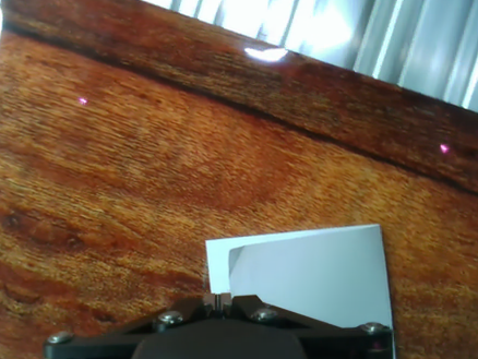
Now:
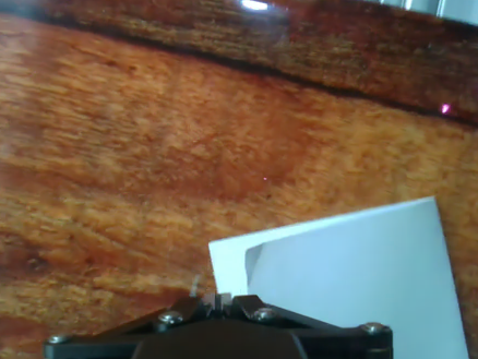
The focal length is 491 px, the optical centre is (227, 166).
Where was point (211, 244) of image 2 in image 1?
[207, 242]
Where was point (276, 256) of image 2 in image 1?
[255, 257]
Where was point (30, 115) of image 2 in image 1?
[78, 129]
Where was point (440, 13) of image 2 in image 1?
[399, 84]
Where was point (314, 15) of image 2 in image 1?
[301, 76]
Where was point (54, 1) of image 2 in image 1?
[103, 44]
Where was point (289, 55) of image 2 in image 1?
[279, 104]
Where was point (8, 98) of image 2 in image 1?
[62, 115]
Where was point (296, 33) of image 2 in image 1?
[286, 88]
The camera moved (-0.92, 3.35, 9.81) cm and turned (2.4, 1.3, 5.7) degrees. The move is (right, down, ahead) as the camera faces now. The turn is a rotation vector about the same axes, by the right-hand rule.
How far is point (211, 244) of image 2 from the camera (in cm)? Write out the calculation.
In image 1: (207, 242)
Lens distortion: small
With the camera's turn undone = (207, 242) rotated by (-2.4, -1.3, -5.7) degrees = (204, 265)
Shift in y = 265 - 244 = 21 px
Pixels from centre = 265 - 166 = 99 px
Depth = (focal length * move down - pixels from centre * move ahead) / shift = (491 * 3.35 - 99 * 9.81) / 21 = (1644.85 - 971.19) / 21 = 673.66 / 21 = 32.1 cm
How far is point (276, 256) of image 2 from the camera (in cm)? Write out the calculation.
In image 1: (255, 257)
Lens distortion: small
With the camera's turn undone = (255, 257) rotated by (-2.4, -1.3, -5.7) degrees = (254, 276)
Shift in x = 254 - 276 = -22 px
Pixels from centre = 254 - 227 = 27 px
Depth = (focal length * move right - pixels from centre * move ahead) / shift = (491 * (-0.92) - 27 * 9.81) / (-22) = (-451.72 - 264.87) / (-22) = -716.59 / (-22) = 32.6 cm
